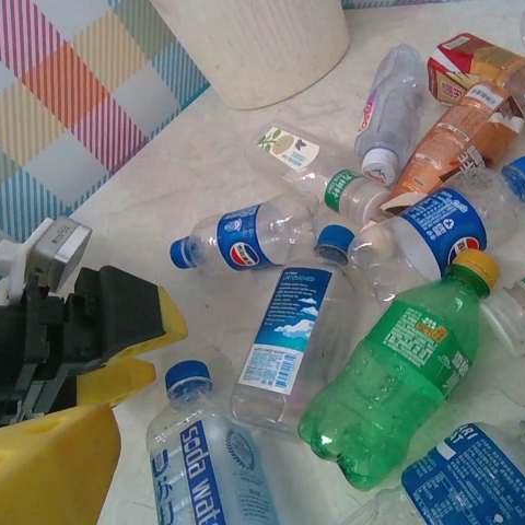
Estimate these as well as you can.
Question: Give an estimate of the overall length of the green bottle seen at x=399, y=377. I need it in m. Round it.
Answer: Roughly 0.16 m.

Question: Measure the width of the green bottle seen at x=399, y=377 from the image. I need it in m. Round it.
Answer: Roughly 0.06 m.

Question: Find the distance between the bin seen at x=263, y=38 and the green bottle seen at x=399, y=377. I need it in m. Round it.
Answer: Roughly 0.47 m.

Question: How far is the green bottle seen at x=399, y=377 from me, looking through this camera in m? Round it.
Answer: Roughly 0.23 m.

